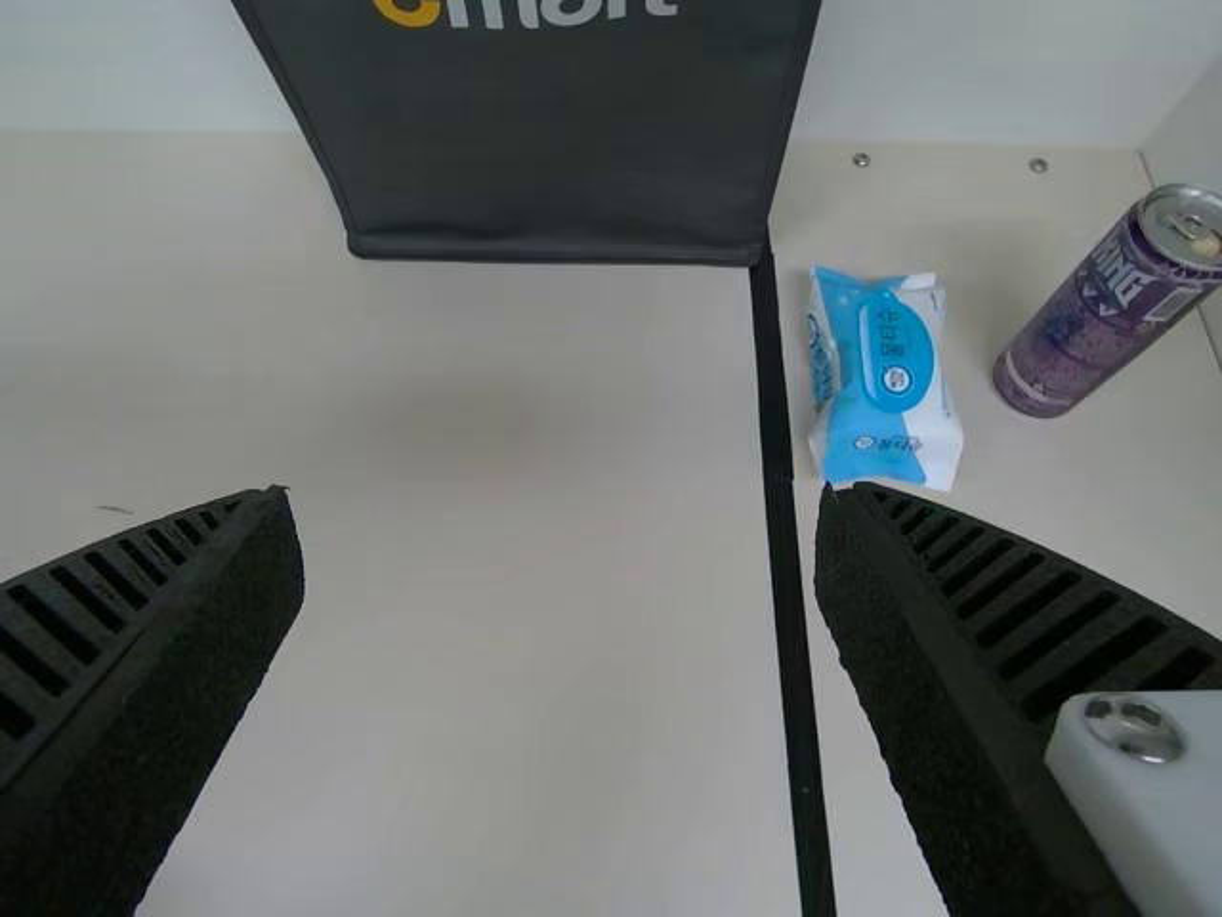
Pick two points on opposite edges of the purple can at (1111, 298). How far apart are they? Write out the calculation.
Real size ~ 5.5 cm
Opposite edges: (1082, 263), (1149, 342)
Size in pixels = sqrt((1149 - 1082)**2 + (342 - 263)**2) = 104 px
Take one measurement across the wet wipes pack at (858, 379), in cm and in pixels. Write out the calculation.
Real size ~ 8.0 cm
Opposite edges: (812, 381), (942, 377)
Size in pixels = sqrt((942 - 812)**2 + (381 - 377)**2) = 130 px
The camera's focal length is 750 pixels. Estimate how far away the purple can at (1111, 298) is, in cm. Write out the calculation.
Depth = focal length * real size / size in pixels = 750 * 5.5 / 104 = 39.7 cm
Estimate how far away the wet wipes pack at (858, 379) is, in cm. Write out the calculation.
Depth = focal length * real size / size in pixels = 750 * 8.0 / 130 = 46.2 cm
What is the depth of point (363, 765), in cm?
39.9
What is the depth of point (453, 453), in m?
0.476
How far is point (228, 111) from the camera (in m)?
0.574
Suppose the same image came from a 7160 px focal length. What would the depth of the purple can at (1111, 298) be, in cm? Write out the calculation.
Depth = focal length * real size / size in pixels = 7160 * 5.5 / 104 = 378.7 cm
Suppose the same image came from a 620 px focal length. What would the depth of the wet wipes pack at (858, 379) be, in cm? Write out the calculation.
Depth = focal length * real size / size in pixels = 620 * 8.0 / 130 = 38.2 cm
